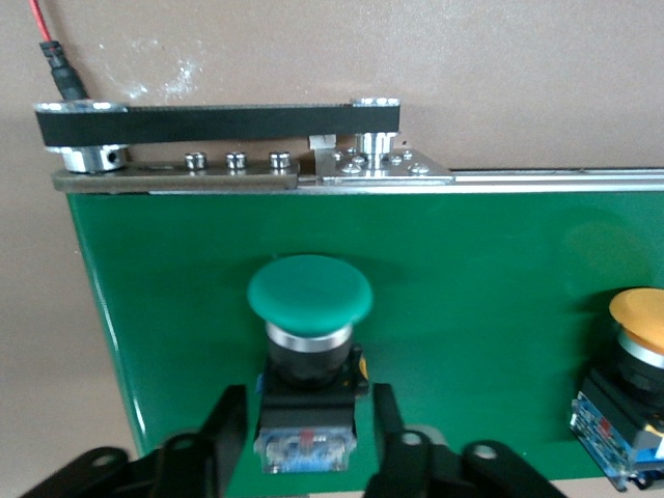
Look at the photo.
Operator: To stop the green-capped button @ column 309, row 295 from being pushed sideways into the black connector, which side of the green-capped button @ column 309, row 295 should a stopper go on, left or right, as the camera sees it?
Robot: left
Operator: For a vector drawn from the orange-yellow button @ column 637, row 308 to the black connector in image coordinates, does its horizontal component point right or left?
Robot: left
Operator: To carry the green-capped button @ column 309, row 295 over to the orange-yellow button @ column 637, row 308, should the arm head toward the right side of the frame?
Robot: yes
